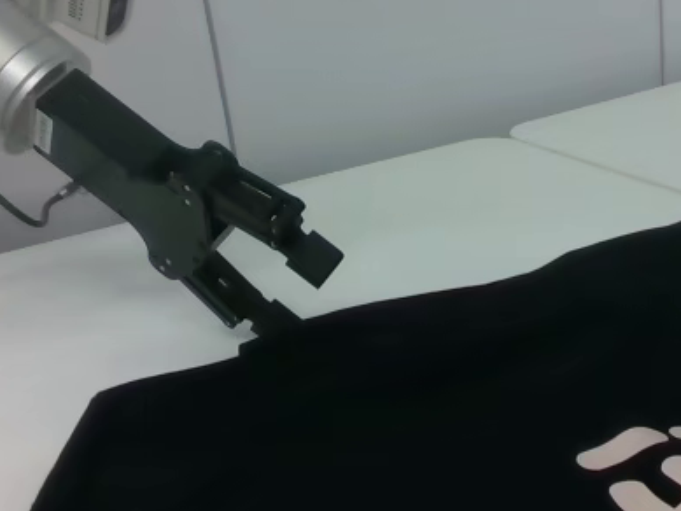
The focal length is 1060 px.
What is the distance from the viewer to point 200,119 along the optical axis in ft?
2.610

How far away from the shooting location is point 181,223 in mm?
482

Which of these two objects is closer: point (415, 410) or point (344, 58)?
point (415, 410)

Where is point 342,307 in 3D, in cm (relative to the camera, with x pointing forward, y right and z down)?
(54.8, 0.1, 2.7)

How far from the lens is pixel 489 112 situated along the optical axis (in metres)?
0.881

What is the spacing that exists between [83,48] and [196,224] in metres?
0.324

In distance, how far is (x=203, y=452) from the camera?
419mm

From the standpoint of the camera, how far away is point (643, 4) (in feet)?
2.961

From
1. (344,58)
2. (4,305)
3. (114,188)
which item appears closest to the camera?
(114,188)

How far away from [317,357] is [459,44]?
1.461ft

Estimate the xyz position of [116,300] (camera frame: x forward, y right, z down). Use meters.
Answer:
(0.604, -0.125, 0.025)

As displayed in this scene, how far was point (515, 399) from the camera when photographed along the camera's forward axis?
0.424m

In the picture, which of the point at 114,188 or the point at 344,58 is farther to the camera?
the point at 344,58

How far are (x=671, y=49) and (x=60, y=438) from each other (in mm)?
674

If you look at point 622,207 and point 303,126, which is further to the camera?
point 303,126

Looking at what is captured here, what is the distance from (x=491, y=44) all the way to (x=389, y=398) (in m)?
0.495

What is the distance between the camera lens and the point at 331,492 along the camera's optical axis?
0.384m

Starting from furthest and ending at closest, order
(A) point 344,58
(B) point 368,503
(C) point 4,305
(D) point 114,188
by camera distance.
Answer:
(A) point 344,58
(C) point 4,305
(D) point 114,188
(B) point 368,503

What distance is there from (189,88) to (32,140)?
0.970 ft

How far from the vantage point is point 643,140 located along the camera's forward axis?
0.750m

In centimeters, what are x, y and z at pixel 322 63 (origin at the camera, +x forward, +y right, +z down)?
(81.6, -1.4, -14.8)

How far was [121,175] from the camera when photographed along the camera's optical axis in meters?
0.482

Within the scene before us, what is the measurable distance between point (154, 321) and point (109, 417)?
0.118 meters
